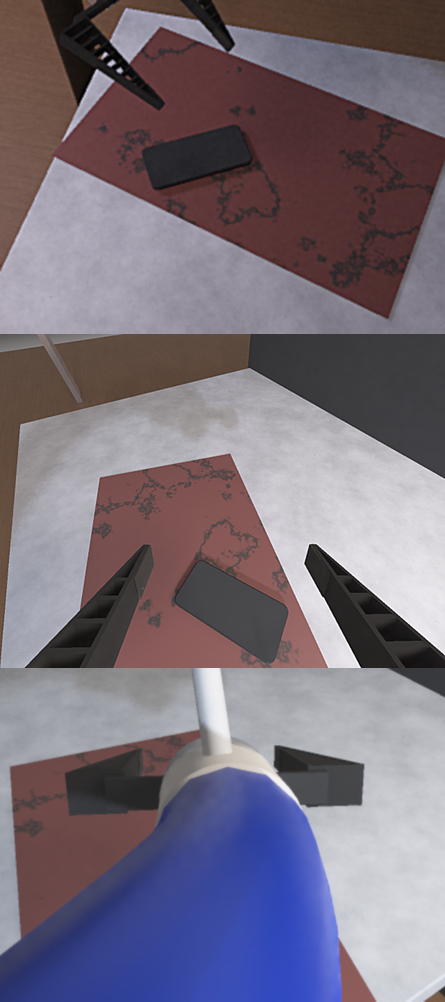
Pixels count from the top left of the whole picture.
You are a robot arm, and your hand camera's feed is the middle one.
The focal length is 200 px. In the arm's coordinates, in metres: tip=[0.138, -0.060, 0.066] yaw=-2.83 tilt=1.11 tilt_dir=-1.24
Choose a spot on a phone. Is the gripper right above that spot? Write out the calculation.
Phone: at (235, 609)
Spot straight below the gripper: (227, 600)
Gap right in the image ≈ 0.009 m
Gap up in the image ≈ -0.011 m
Image right, in the arm's axes = (cos(yaw), sin(yaw)) = (cos(-2.83), sin(-2.83)) = (-0.952, -0.307)
Image up, in the arm's axes = (-sin(yaw), cos(yaw)) = (0.307, -0.952)
Move = gap right * image right + gap up * image up = 0.009 * (-0.952, -0.307) + (-0.011) * (0.307, -0.952) = (-0.012, 0.008) m
New position = tip + move = (0.138, -0.060) + (-0.012, 0.008) = (0.126, -0.052) m
Length of the move = sqrt((-0.012)^2 + 0.008^2) = 0.014 m
Lined up (within 0.02 m)? 0.014 < 0.02, so yes
